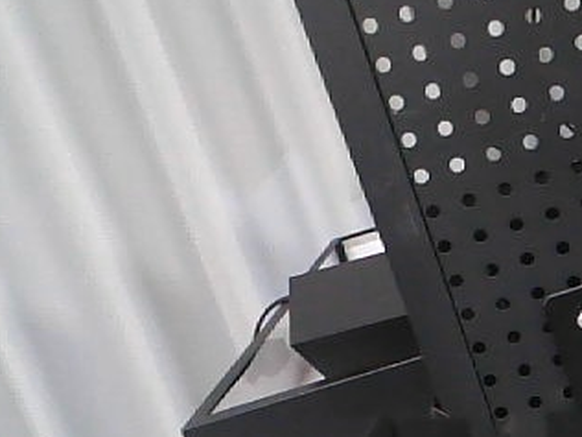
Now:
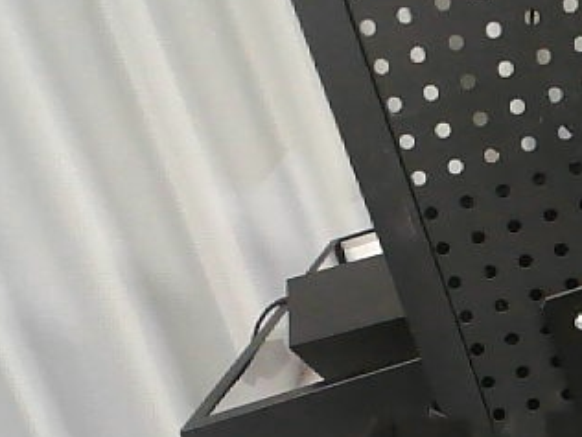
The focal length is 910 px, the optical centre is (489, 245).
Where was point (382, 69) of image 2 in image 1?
[384, 67]
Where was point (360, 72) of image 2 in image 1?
[362, 70]
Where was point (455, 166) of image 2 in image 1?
[457, 165]
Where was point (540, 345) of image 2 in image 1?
[542, 344]
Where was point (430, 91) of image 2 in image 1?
[431, 89]
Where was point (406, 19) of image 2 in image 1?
[408, 17]
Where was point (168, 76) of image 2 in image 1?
[169, 75]
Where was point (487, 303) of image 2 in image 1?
[488, 301]
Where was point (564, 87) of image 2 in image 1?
[566, 85]
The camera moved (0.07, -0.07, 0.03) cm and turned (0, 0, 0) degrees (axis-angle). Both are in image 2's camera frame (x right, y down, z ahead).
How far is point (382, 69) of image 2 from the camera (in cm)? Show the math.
Match in image 1: (384, 67)
Lens distortion: small
Corrected for the turn = (384, 67) rotated by (0, 0, 0) degrees = (384, 67)
Parallax in x = 384 - 382 = 2 px, too small to triangulate
Depth ≈ 36.6 cm
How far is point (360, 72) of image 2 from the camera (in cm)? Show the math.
Match in image 1: (362, 70)
Lens distortion: small
Corrected for the turn = (362, 70) rotated by (0, 0, 0) degrees = (362, 70)
Parallax in x = 362 - 360 = 2 px, too small to triangulate
Depth ≈ 36.5 cm
